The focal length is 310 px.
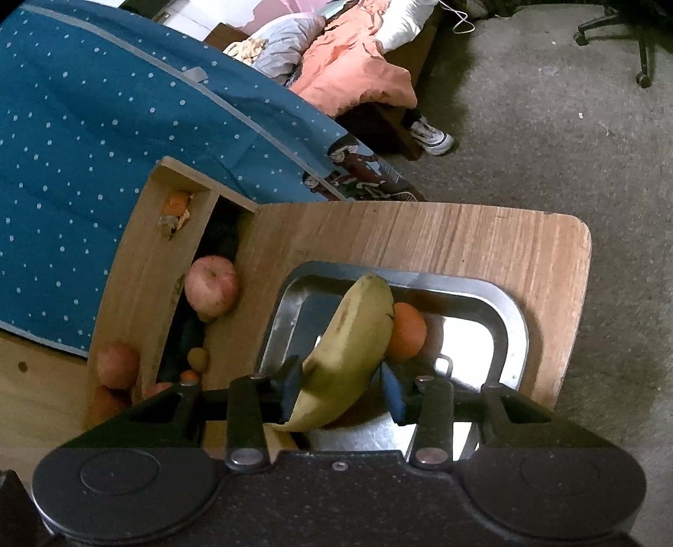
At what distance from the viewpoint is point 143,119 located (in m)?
0.31

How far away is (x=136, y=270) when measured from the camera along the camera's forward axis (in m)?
0.38

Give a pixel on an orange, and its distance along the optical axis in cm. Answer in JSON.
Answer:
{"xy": [406, 330], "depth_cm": 16.7}

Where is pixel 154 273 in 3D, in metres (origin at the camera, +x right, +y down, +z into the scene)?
(-0.261, -0.024, 0.387)

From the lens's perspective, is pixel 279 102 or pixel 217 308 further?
pixel 279 102

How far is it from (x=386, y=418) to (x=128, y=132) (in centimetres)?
44.5

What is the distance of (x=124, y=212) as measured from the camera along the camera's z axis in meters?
0.36

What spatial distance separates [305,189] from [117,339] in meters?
0.40

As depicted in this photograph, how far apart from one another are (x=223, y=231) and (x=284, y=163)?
18.0 centimetres

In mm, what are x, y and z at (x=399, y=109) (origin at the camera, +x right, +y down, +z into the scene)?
(231, -699, 1059)

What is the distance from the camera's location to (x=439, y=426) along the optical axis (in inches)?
2.70

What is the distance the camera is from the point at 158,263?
38.8 cm

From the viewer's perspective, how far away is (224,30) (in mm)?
1810

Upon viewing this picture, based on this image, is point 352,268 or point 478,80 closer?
point 352,268

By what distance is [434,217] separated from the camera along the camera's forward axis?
203mm

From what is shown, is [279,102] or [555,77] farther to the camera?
[555,77]

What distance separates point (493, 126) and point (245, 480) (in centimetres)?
131.0

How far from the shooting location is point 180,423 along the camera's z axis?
65mm
